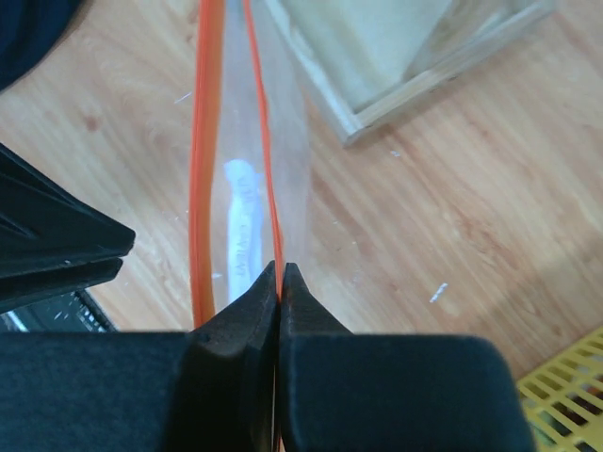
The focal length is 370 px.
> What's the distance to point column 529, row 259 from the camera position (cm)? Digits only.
39.4
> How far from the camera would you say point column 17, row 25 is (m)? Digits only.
0.377
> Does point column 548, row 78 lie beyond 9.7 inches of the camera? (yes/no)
Yes.
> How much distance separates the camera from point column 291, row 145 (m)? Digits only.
0.396
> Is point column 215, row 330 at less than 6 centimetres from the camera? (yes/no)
No.
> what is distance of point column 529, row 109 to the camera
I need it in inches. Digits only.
15.7
